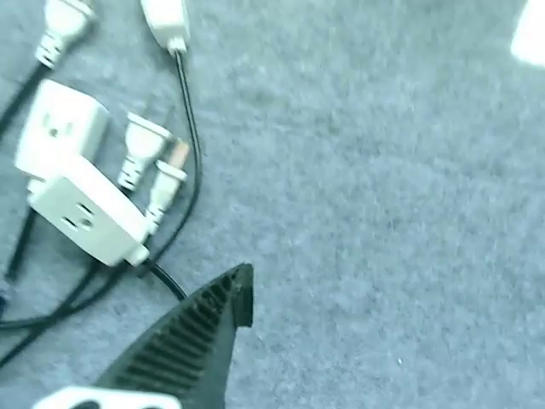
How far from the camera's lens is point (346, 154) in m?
0.240

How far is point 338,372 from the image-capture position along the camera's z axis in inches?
8.91

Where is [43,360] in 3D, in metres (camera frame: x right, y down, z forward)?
(-0.130, 0.084, 0.209)

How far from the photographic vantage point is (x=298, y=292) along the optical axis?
229mm

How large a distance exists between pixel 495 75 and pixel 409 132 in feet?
0.242

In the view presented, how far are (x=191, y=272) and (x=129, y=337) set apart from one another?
0.160 ft

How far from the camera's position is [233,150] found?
232 millimetres

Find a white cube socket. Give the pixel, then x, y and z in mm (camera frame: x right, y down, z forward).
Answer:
(59,127), at (-117, -41, 202)

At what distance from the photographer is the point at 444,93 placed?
25.2cm

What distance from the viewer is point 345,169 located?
9.41 inches

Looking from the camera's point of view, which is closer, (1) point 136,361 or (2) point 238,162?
(1) point 136,361

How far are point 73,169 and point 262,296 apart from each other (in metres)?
0.121

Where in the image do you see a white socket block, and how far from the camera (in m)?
[89, 220], 0.188 m

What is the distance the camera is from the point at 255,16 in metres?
0.241

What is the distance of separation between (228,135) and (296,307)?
0.364 feet

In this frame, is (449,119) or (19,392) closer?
(19,392)

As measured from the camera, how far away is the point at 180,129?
0.229 m

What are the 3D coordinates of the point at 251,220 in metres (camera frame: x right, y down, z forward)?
(-0.018, 0.009, 0.229)

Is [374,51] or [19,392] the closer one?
[19,392]
